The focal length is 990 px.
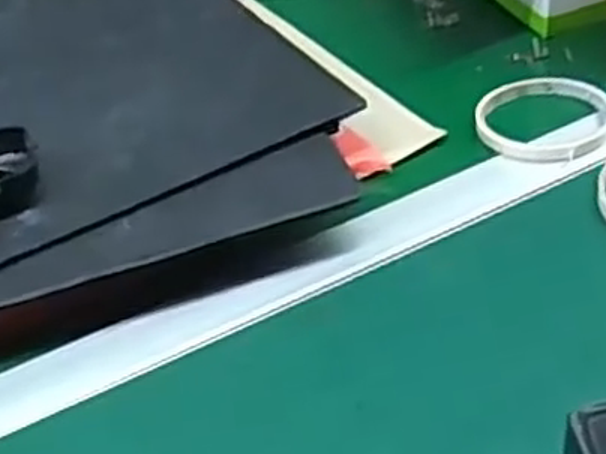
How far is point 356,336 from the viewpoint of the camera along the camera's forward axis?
20.87 inches

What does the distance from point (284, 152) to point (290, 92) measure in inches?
2.55

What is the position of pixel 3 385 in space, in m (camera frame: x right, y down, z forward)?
(-0.155, 0.082, 0.510)

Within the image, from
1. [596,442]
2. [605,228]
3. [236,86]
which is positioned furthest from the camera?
[236,86]

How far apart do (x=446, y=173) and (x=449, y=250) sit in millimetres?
76

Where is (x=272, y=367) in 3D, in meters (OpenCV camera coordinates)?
(-0.016, 0.074, 0.523)

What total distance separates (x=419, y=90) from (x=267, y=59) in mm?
114

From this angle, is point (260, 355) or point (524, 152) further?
point (524, 152)

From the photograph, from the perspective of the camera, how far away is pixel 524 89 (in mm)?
660

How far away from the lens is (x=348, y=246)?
1.833 ft

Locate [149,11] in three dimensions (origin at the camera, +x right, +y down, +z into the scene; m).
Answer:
(-0.114, -0.160, 0.723)

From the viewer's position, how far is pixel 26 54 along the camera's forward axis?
2.268 ft

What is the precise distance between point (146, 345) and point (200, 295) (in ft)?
0.133

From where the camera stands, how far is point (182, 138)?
23.48 inches

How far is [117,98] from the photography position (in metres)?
0.648

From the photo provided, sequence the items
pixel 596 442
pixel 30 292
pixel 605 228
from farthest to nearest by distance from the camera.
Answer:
pixel 605 228, pixel 30 292, pixel 596 442

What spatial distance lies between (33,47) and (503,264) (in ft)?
1.212

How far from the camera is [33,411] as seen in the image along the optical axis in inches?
19.76

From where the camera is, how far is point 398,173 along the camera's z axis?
0.609m

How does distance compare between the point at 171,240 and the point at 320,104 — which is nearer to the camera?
the point at 171,240

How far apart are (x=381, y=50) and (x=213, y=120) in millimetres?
188

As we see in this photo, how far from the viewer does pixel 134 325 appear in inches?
20.92

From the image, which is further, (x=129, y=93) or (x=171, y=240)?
(x=129, y=93)
